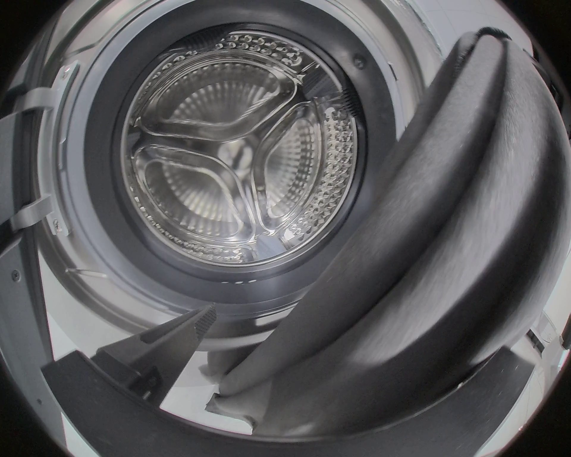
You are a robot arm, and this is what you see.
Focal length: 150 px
[request] Pixel column 309, row 207 is how far from the camera? Roughly is fine.
[reply] 0.44 m.
[request] What is the depth value of pixel column 190, row 132? Roughly is fine.
[reply] 0.27 m.
[request] Please report the distance between the lens and pixel column 250, row 101. Roughly is fine.
[reply] 0.30 m.
[request] Quick one: pixel column 216, row 176 or pixel column 237, row 209, which is farther out from the camera?
[reply] Pixel column 237, row 209.
[request] Which has the larger depth value, pixel column 324, row 153 or pixel column 176, row 290?
[reply] Pixel column 324, row 153.
